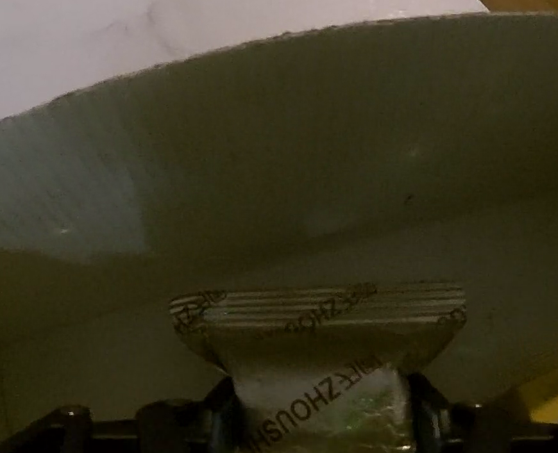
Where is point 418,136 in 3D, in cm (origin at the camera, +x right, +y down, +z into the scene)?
(3.9, -2.6, 13.0)

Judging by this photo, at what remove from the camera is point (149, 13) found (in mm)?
247

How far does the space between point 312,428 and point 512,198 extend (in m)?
0.13

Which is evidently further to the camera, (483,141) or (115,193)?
(483,141)

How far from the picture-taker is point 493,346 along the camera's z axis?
16.6cm

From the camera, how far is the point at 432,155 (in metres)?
0.14

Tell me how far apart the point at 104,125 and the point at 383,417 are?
3.86 inches

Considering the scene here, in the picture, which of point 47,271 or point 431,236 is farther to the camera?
point 431,236

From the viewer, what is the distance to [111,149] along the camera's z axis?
0.332ft

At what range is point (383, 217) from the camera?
0.559 ft

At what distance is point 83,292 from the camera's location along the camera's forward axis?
0.15 meters

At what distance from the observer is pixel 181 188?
0.12m

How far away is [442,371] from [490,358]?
0.068 feet

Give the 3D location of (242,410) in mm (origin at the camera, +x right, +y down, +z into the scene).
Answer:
(-11, 49, 122)

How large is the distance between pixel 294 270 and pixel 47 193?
10.0 cm

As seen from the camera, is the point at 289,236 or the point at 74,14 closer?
the point at 289,236

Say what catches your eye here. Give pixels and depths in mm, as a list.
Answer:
- silver foil pouch (319, 348): 132 mm
- white marble-look table (133, 2): 253 mm
- open cardboard box (274, 143): 117 mm

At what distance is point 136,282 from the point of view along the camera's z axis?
15.9 centimetres
